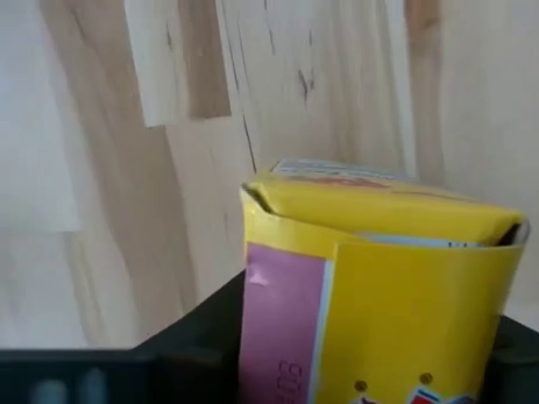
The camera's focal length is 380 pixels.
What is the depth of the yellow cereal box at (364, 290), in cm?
5.8
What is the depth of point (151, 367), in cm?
3.4
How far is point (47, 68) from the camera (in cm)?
18.6
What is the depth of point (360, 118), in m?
0.185
